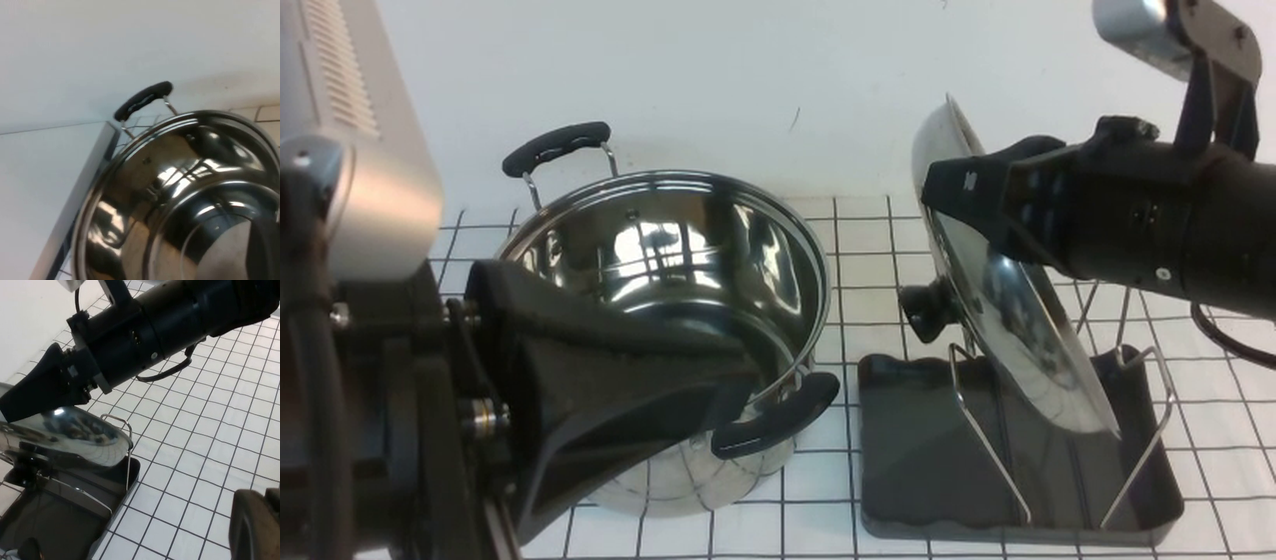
Find the depth of the lid at [38, 429]. Measure in centimetres.
35.2
Compute the norm of the vector from the lid at [38, 429] to the spot at pixel [177, 498]. Measure in centimetres.
31.0
Need depth of the spot at pixel [241, 320] from the camera. Measure in centimetres.
32.1
Compare the spot at pixel [234, 286] with the spot at pixel [8, 346]: which one is closer to the camera?
spot at pixel [234, 286]
Please tell me whether the spot at pixel [177, 498] or the spot at pixel [68, 418] is farther from the camera.
spot at pixel [177, 498]
The spot at pixel [86, 292] and the spot at pixel [144, 531]: which of them is farther from the lens?
spot at pixel [86, 292]
how far is the spot at pixel [86, 292] from the spot at pixel [241, 320] in real life
Measure in centimetres.
79.5
